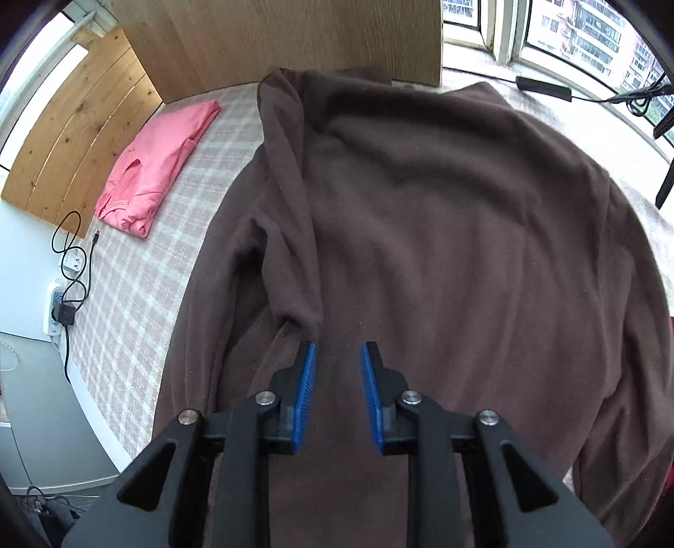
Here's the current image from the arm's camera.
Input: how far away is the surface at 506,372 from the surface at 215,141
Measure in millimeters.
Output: Around 387 millimeters.
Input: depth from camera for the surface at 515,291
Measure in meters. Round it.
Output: Its depth is about 0.14 meters.
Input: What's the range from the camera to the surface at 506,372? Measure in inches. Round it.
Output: About 5 inches.
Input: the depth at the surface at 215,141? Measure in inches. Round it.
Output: Close to 11 inches.
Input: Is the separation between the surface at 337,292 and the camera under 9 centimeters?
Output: no
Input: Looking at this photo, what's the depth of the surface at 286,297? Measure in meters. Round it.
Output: The depth is 0.16 meters.
